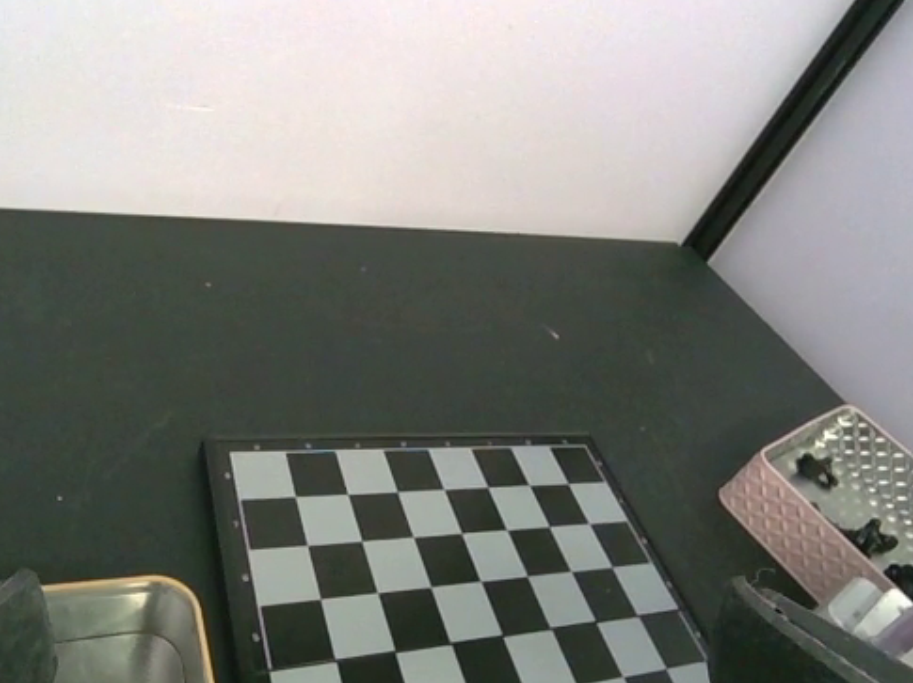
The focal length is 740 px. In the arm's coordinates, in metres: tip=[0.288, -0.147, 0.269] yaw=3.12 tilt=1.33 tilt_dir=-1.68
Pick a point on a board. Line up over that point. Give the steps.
Board: at (458, 619)
Going straight down, the gripper lands: below the image
Gap right in the image ≈ 0.122 m
Gap up in the image ≈ 0.160 m
Image right, in the arm's axes = (cos(yaw), sin(yaw)) = (cos(3.12), sin(3.12)) = (-1.000, 0.022)
Image up, in the arm's axes = (-sin(yaw), cos(yaw)) = (-0.022, -1.000)
Move = gap right · image right + gap up · image up = 0.122 · (-1.000, 0.022) + 0.160 · (-0.022, -1.000) = (-0.126, -0.157) m
Target = tip + move = (0.288, -0.147) + (-0.126, -0.157) = (0.162, -0.304) m
Length of the move = √((-0.126)² + (-0.157)²) = 0.201 m
Lined up to begin with (within 0.02 m)? 0.201 ≥ 0.02, so no
